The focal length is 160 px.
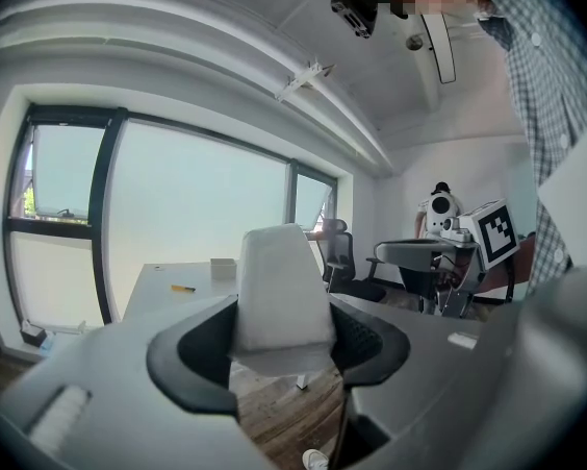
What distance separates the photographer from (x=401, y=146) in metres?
2.304

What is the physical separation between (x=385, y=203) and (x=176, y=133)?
3.227 m

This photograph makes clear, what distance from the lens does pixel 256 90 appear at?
882 mm

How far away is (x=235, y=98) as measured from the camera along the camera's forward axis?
34.70 inches

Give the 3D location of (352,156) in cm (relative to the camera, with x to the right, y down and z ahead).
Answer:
(85.7, -110.1, 202.5)

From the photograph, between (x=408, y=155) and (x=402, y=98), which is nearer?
(x=402, y=98)

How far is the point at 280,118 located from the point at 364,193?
1893 millimetres

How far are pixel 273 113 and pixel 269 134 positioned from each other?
219 millimetres

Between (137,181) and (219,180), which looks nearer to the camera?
(137,181)

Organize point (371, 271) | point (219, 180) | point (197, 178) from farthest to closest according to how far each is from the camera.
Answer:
point (371, 271)
point (219, 180)
point (197, 178)

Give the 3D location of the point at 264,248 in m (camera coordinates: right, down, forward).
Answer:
(-0.019, 0.009, 0.106)

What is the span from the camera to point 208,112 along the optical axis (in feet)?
2.630

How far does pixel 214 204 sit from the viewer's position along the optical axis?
1241 millimetres

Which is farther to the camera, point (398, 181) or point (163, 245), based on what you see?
point (398, 181)

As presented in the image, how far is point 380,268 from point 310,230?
5.510 feet

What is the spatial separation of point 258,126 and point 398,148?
2668mm

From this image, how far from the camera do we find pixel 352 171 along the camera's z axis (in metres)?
2.122

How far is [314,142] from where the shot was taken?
153.2 cm

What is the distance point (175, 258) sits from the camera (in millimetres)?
1048

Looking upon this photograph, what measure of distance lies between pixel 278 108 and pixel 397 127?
2518 millimetres

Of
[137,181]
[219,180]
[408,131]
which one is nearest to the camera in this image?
[137,181]

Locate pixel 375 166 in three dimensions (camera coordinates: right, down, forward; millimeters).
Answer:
(1329, -1077, 2243)

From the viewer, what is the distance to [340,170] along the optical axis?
1.967m
